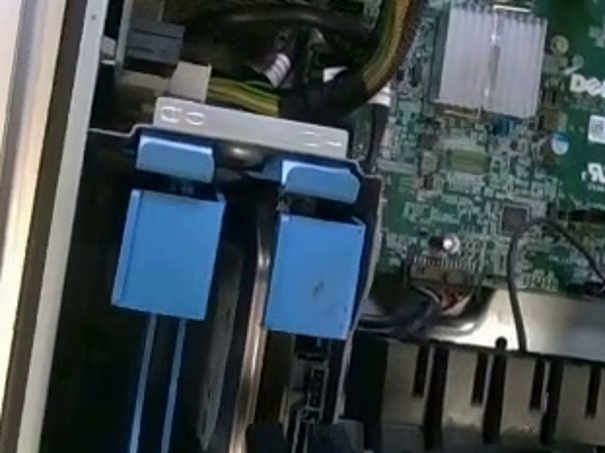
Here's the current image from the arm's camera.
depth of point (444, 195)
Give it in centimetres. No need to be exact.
33 centimetres
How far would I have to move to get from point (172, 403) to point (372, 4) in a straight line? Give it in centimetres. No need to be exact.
19 centimetres
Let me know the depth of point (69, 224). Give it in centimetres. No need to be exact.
15 centimetres
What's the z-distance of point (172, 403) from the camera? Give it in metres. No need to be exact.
0.21 metres
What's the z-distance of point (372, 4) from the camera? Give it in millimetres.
320 millimetres
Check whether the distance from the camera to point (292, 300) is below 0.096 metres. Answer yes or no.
no
